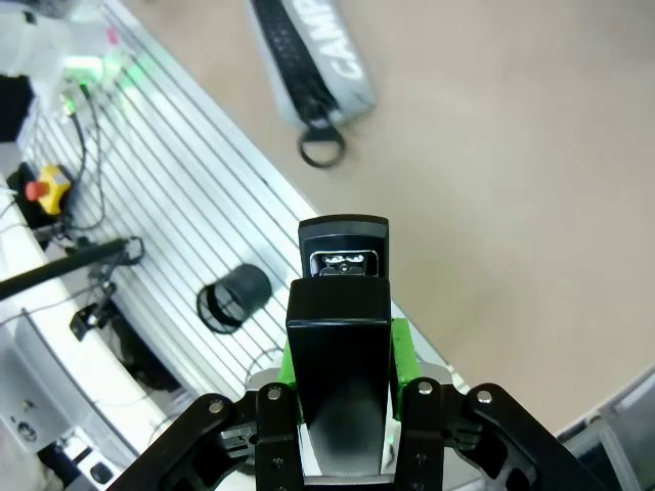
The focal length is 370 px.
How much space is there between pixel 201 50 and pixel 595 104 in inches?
17.31

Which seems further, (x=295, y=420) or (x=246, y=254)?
(x=246, y=254)

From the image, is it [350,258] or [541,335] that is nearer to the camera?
[350,258]

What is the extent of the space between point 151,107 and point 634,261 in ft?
2.431

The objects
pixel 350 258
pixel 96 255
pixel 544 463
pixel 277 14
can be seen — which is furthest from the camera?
pixel 96 255

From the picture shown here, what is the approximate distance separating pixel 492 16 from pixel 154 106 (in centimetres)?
53.9

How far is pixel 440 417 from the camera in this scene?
8.8 centimetres

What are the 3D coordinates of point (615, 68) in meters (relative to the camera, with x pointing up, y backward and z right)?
(0.193, -0.271, 0.301)

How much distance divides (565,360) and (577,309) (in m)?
0.065

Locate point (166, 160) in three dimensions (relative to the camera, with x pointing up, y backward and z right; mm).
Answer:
(157, -583, -275)

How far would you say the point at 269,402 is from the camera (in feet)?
0.332

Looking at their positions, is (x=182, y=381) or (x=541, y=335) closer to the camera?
(x=541, y=335)

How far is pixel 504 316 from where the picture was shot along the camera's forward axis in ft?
1.217

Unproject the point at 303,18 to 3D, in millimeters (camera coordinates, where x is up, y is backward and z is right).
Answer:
(216, -300, -23)

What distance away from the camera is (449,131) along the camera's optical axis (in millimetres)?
341

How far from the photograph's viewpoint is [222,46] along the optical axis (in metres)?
0.372

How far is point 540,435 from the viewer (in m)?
0.076

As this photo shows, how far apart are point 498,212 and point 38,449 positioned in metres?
0.944

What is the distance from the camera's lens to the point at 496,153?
333 mm

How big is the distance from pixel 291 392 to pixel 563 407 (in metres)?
0.437

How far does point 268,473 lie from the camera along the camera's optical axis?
0.258 feet

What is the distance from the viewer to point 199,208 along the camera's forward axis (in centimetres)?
58.8

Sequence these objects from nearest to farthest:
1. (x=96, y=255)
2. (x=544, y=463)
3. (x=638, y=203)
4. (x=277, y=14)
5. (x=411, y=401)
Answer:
1. (x=544, y=463)
2. (x=411, y=401)
3. (x=277, y=14)
4. (x=638, y=203)
5. (x=96, y=255)
